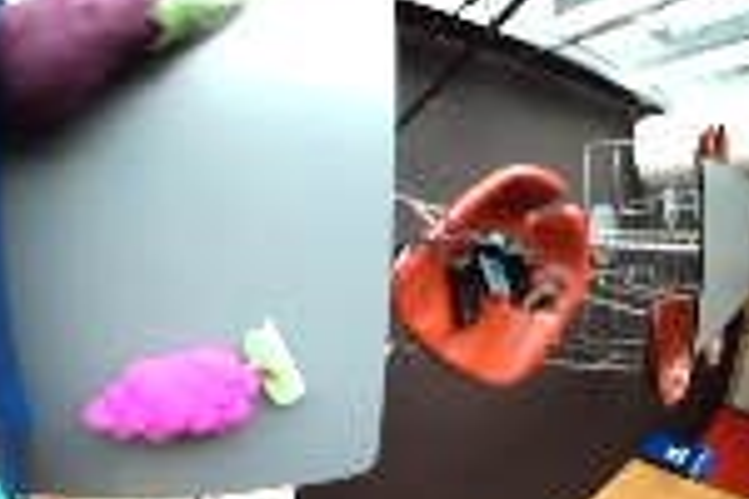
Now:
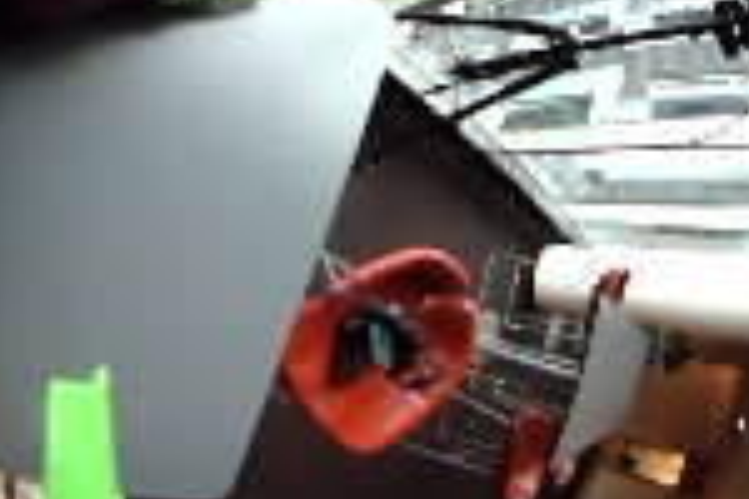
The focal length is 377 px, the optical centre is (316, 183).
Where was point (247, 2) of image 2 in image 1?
[232, 11]
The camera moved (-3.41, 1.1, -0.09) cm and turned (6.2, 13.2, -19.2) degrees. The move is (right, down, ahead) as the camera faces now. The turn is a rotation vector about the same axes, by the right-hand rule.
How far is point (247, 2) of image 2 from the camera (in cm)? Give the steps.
Match in image 1: (232, 11)
Lens distortion: too large to triangulate
Depth ≈ 31.2 cm
